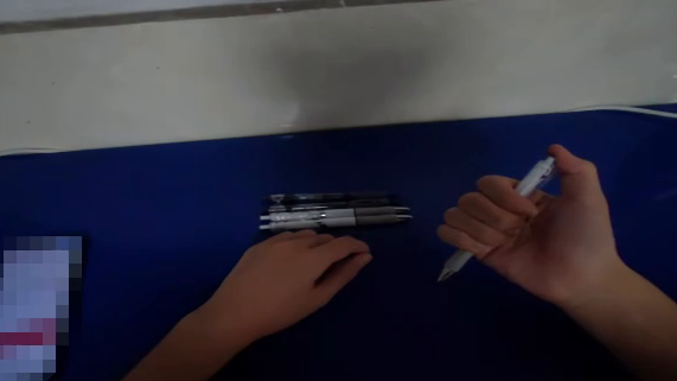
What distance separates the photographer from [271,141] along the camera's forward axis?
16.92 inches

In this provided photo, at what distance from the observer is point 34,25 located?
0.979ft

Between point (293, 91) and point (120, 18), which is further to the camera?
point (293, 91)

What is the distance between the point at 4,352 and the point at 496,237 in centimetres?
38.5

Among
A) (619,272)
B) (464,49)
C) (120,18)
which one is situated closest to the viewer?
(619,272)

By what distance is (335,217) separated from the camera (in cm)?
36.1

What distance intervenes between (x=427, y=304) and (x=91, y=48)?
42.9 cm

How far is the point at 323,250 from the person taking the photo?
28.9 centimetres

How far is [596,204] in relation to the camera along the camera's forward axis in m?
0.249

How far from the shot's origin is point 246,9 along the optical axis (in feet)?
1.005

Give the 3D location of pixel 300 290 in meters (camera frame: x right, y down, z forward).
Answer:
(-0.028, 0.098, 0.282)

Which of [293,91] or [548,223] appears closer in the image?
[548,223]

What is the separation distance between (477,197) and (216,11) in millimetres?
294

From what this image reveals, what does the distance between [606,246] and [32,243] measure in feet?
1.520

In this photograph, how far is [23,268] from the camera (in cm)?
33.9

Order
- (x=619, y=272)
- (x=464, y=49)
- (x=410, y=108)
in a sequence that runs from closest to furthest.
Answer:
(x=619, y=272), (x=464, y=49), (x=410, y=108)

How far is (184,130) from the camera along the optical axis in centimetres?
40.9

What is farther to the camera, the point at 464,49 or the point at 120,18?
the point at 464,49

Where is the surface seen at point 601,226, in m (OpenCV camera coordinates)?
(0.168, 0.030, 0.245)

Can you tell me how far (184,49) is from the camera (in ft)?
1.082

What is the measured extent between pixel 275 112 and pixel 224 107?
5.4cm

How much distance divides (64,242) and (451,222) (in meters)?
0.353

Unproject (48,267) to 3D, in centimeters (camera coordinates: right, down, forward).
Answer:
(-27.3, 9.5, 34.5)
